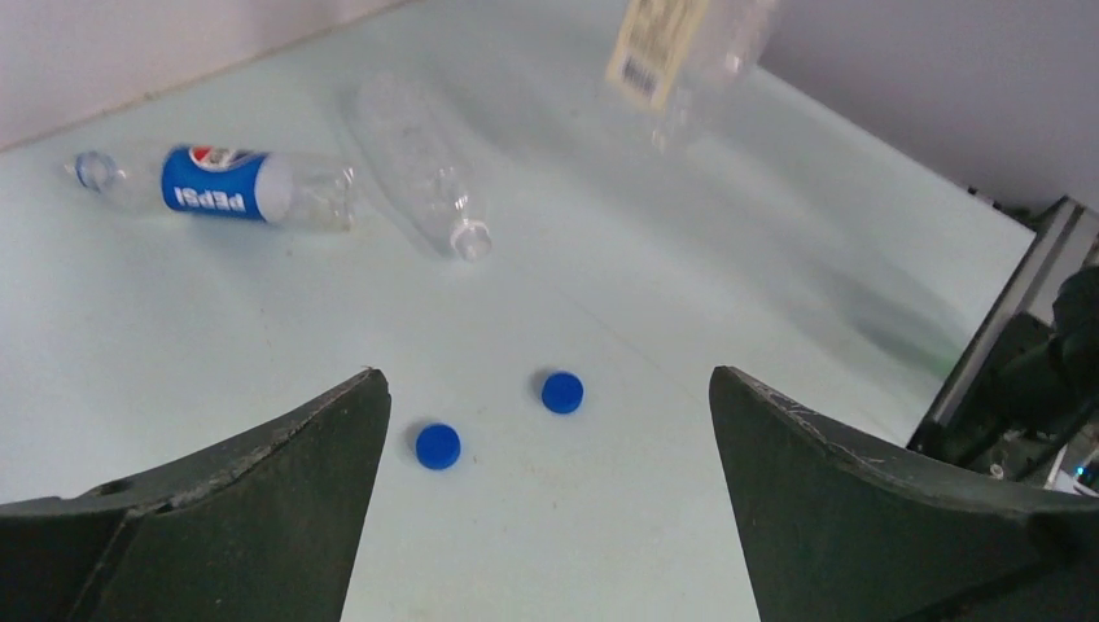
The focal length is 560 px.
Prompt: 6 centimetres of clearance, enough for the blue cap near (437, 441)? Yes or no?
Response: Yes.

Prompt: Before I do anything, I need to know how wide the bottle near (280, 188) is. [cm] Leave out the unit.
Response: 5

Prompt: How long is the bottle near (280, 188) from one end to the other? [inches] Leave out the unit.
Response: 9

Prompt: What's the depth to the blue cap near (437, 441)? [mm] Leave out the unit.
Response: 378

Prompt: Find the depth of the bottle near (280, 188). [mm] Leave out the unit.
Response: 437

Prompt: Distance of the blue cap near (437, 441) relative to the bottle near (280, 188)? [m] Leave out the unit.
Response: 0.24

